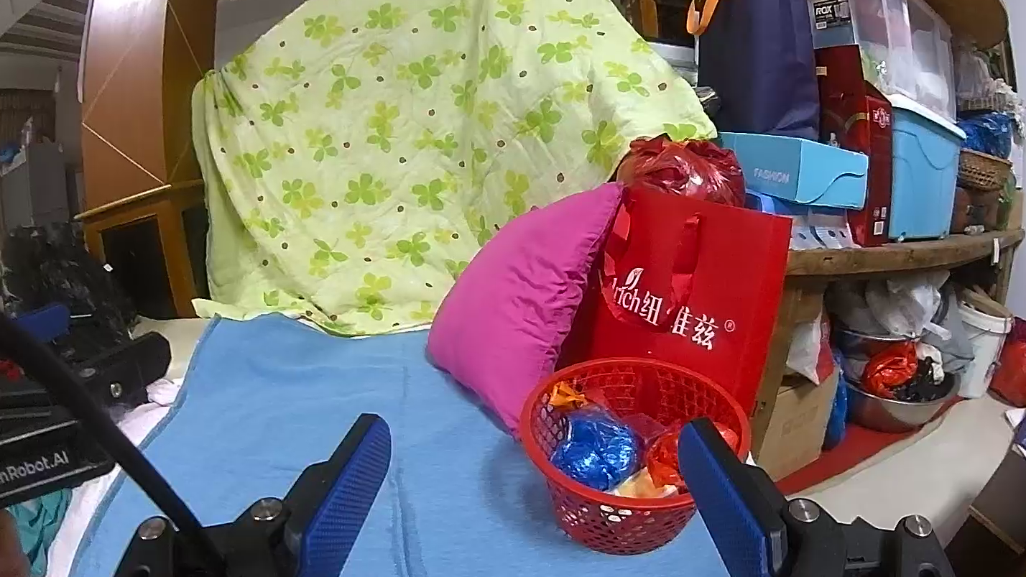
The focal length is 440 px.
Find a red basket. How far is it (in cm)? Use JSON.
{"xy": [604, 522], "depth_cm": 38.2}
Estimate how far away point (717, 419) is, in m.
0.467
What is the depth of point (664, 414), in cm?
53.6
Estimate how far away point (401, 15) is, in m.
1.118
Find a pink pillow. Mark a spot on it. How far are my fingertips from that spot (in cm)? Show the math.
Where the fingertips would meet: at (533, 419), depth ~ 12.9 cm
Pink pillow: at (501, 328), depth ~ 64.9 cm
Forward = object depth - fingertip depth = 64.9 - 12.9 = 52.0 cm
Right of the fingertips ~ -4.2 cm
Down from the fingertips ~ 0.9 cm
Distance = sqrt(forward**2 + right**2 + down**2) = sqrt(52.0**2 + (-4.2)**2 + 0.9**2) = 52.2 cm
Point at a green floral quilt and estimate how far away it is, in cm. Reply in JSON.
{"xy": [485, 6], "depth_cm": 104.3}
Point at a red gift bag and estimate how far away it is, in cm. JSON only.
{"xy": [685, 285], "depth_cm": 52.2}
